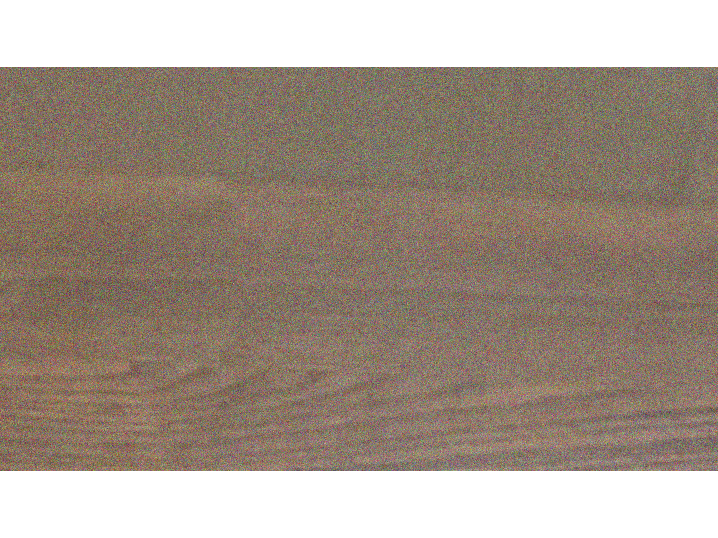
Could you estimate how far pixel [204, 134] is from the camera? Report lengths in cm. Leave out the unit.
60.5
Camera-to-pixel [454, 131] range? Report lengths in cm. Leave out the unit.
62.0
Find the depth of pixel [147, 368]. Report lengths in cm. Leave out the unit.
39.3
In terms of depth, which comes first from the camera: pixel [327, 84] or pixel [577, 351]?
pixel [577, 351]
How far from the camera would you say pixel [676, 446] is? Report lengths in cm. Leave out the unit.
38.0
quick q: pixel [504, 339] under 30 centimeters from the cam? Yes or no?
No
